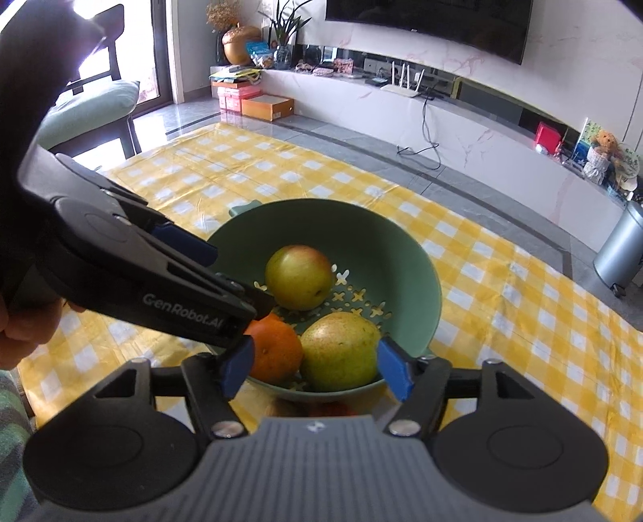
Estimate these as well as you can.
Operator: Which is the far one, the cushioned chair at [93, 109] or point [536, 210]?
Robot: point [536, 210]
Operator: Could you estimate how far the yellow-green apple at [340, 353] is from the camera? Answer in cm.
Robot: 20.5
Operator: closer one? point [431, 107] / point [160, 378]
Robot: point [160, 378]
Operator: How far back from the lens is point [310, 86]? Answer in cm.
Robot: 165.4
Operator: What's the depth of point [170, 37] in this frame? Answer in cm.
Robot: 171.0
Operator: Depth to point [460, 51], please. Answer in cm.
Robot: 118.1
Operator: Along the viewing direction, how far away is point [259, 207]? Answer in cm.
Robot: 27.7
